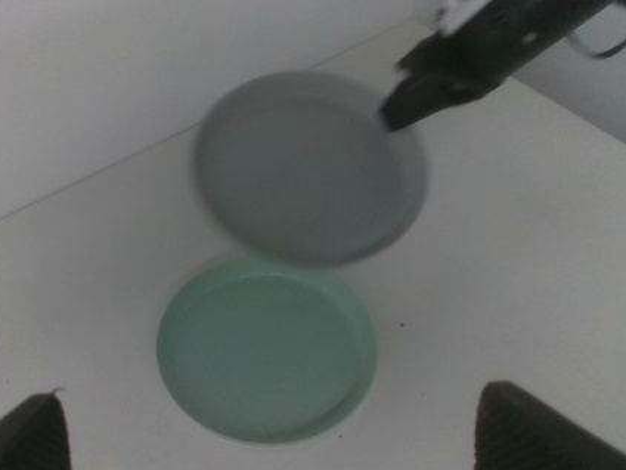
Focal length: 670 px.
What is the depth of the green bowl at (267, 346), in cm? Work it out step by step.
True size: about 18.9 cm
Opposite edges: (158, 333), (373, 375)
Size in the image = sqrt((373 - 158)^2 + (375 - 333)^2) = 219 px
Distance from the camera = focal length * true size / size in the image = 670 * 18.9 / 219 = 57.8 cm
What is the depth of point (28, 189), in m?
0.685
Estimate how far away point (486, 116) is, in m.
0.767
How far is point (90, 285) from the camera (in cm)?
64.2
